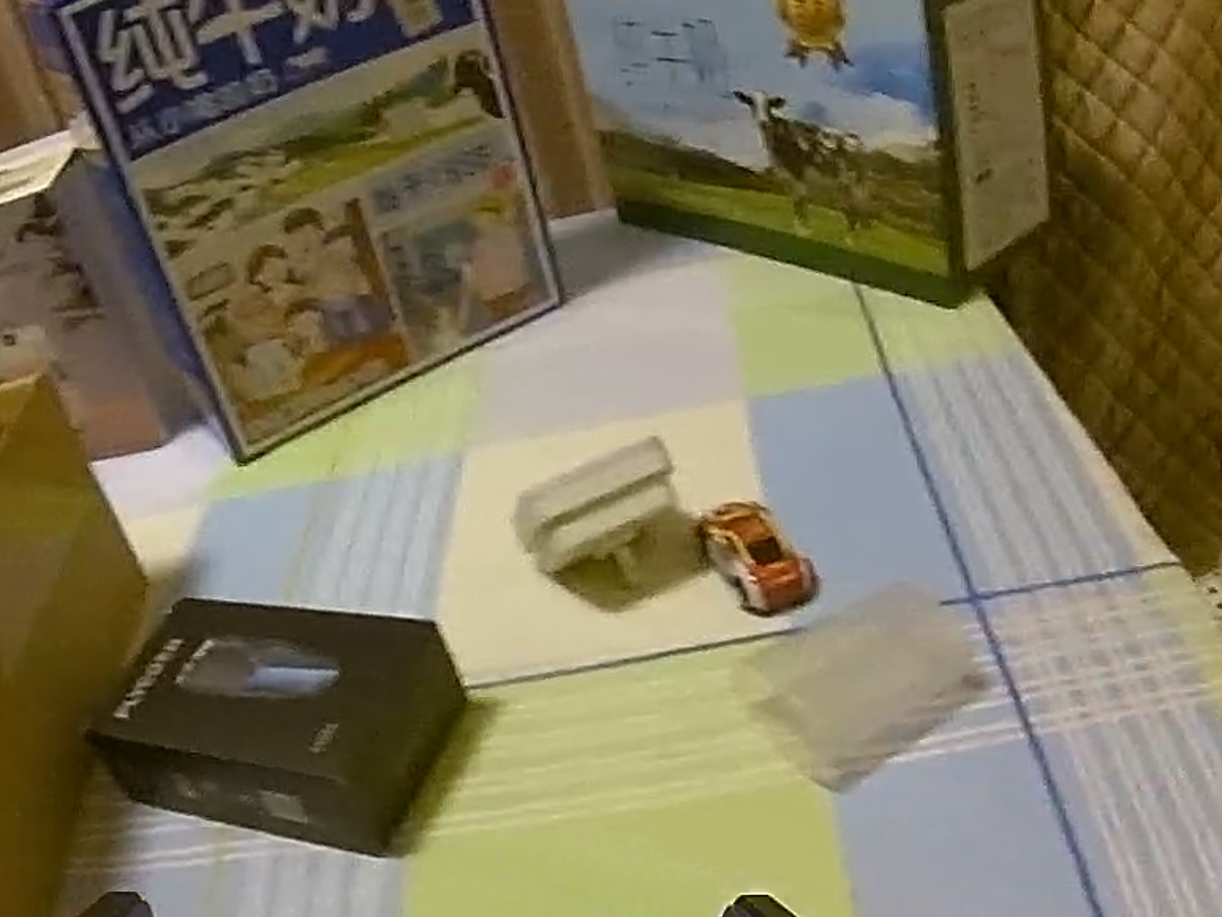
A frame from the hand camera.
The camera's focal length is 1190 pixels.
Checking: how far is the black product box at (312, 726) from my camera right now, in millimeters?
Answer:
417 millimeters
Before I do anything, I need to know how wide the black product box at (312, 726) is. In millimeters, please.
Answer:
88 millimeters
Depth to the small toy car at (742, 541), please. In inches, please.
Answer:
18.2 inches
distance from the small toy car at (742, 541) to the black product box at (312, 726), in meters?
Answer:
0.185 meters
